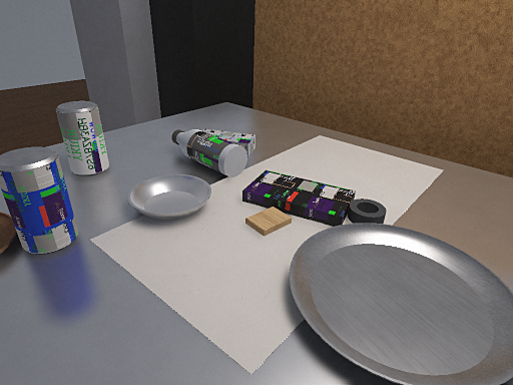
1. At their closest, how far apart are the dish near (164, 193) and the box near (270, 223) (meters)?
0.07 m
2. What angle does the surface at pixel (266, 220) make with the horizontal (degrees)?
0 deg
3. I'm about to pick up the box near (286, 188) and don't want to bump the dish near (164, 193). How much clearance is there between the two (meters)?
0.05 m
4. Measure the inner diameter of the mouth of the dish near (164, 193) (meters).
0.12 m
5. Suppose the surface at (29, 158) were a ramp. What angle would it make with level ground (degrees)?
1 deg
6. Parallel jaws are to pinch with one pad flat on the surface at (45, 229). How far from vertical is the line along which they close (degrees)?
90 deg
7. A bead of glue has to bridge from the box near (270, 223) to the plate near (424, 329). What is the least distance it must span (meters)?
0.06 m
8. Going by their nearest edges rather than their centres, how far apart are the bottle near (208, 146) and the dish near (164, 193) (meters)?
0.05 m
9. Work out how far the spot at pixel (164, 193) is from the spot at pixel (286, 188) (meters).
0.20 m
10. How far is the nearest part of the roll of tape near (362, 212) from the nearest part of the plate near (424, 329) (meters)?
0.02 m
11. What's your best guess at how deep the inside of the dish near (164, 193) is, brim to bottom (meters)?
0.02 m
